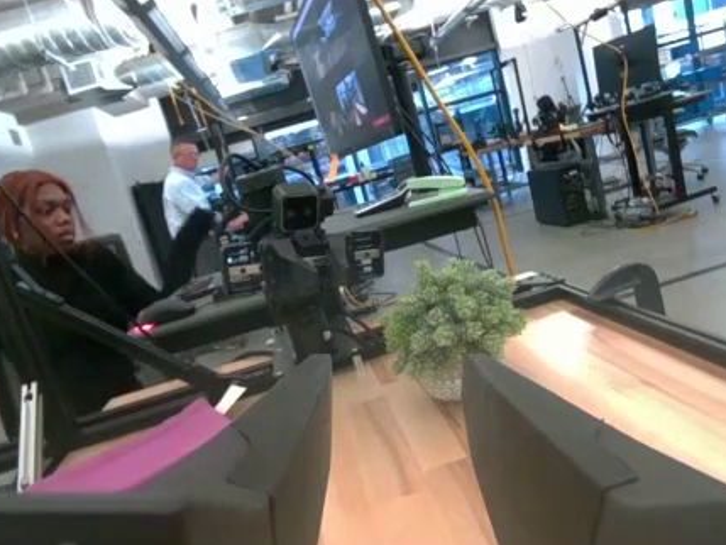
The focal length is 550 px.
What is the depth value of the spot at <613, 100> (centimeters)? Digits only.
370
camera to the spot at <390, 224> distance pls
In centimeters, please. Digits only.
103
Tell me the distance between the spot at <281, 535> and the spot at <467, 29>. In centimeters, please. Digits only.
551
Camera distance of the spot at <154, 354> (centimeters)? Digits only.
76
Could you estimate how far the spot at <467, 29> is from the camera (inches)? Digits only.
197
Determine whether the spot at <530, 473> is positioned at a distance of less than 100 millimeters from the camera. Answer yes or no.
yes
